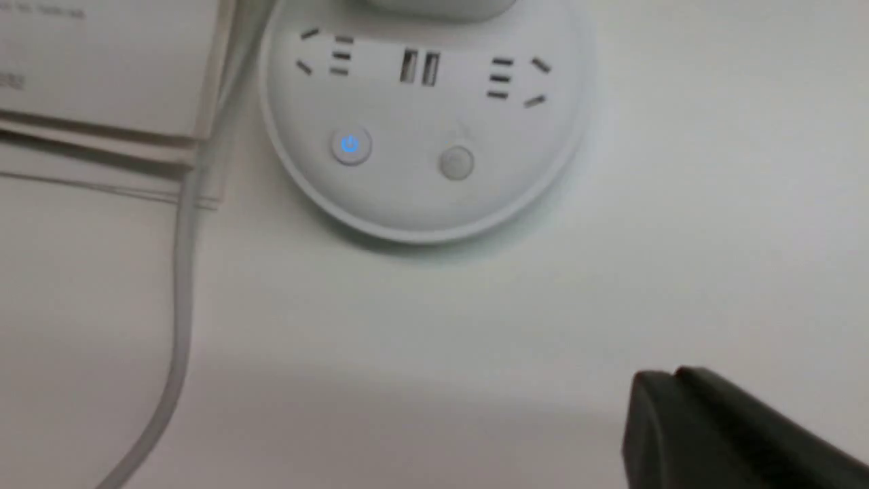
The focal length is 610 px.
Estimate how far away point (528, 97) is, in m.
0.237
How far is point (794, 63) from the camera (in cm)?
25.7
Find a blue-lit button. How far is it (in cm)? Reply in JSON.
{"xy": [349, 145], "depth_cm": 24.0}
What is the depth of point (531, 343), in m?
0.260
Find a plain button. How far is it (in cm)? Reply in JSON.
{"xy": [455, 162], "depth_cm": 23.6}
